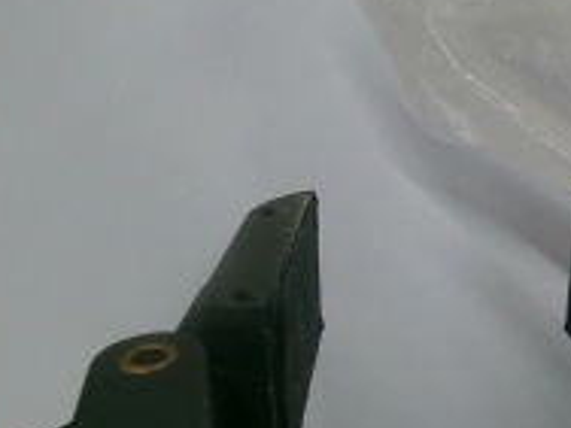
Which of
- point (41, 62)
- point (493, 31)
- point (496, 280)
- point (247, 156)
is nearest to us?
point (493, 31)

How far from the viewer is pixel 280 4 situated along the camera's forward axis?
0.711 feet

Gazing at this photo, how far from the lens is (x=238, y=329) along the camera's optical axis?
75 millimetres

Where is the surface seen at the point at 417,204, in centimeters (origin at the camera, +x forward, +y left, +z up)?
(16.3, -3.3, 0.2)

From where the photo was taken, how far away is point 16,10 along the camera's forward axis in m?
0.291

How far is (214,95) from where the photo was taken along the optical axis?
0.703ft

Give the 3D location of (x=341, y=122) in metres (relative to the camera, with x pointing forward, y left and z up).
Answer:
(0.185, -0.016, 0.025)

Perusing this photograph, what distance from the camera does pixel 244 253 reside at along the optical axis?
0.290 feet

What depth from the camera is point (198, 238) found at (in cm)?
19.4

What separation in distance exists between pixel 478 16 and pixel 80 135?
0.154 metres

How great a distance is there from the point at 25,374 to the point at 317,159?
0.345 ft

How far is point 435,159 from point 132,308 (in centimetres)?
9.5

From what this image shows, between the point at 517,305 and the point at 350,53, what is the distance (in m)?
0.092

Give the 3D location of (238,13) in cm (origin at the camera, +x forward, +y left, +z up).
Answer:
(22.5, 1.4, 6.6)

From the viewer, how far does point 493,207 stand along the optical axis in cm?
15.2

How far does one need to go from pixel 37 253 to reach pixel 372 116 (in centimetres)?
11.6

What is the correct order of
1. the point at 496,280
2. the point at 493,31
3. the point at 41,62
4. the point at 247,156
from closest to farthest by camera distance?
the point at 493,31, the point at 496,280, the point at 247,156, the point at 41,62

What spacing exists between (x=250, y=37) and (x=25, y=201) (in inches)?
3.65

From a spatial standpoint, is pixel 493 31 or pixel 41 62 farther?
pixel 41 62

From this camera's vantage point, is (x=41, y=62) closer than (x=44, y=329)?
No

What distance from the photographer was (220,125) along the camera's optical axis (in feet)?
0.681

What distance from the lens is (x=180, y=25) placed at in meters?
0.236

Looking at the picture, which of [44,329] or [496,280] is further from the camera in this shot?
[44,329]
